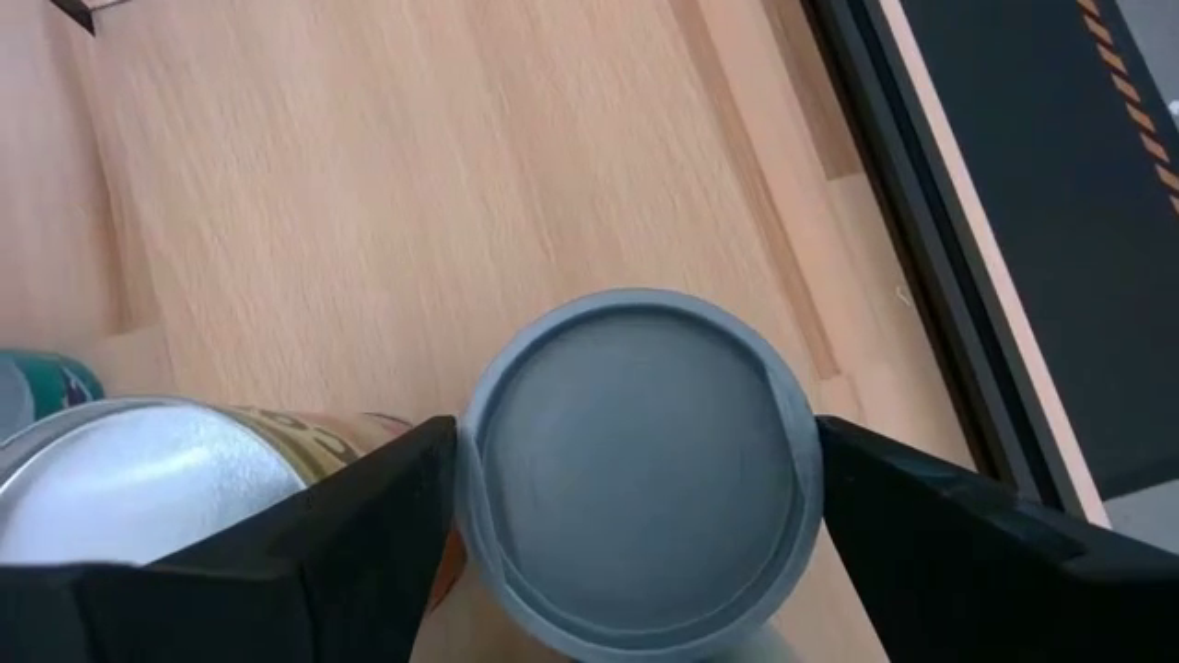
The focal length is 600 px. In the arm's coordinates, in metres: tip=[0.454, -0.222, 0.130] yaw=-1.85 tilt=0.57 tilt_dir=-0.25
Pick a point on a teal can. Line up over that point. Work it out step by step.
Teal can: pixel (46, 380)
Spot straight below the gripper: (642, 436)
Error right in the image ≈ -0.212 m
Error up in the image ≈ 0.024 m
Image right, in the arm's axes = (cos(yaw), sin(yaw)) = (cos(-1.85), sin(-1.85)) = (-0.276, -0.961)
Image up, in the arm's axes = (-sin(yaw), cos(yaw)) = (0.961, -0.276)
Move = error right × image right + error up × image up = -0.212 × (-0.276, -0.961) + 0.024 × (0.961, -0.276) = (0.082, 0.197) m
New position = tip + move = (0.454, -0.222) + (0.082, 0.197) = (0.536, -0.025) m
Distance to move = √(0.082² + 0.197²) = 0.213 m
Already lined up (within 0.02 m)? 0.213 ≥ 0.02, so no
